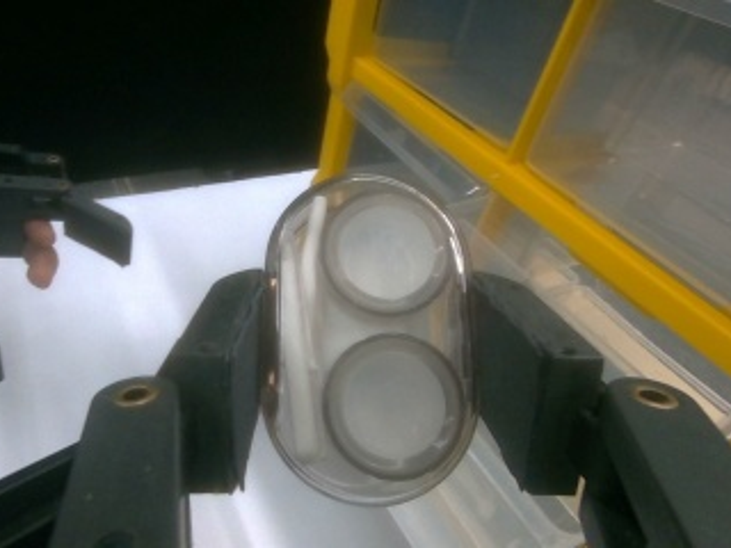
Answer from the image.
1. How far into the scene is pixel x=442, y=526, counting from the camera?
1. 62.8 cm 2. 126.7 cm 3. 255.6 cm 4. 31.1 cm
4.
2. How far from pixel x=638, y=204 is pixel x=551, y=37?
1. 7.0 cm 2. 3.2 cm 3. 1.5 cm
1.
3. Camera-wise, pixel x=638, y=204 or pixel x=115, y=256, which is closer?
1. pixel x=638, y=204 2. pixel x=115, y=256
1.
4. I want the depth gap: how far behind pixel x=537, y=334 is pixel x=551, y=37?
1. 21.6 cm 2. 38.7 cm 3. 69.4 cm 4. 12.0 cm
4.
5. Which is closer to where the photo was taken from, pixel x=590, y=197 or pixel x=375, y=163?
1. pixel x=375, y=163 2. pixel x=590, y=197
2.
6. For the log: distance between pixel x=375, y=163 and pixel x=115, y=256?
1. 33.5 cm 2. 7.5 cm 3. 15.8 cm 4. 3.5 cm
3.
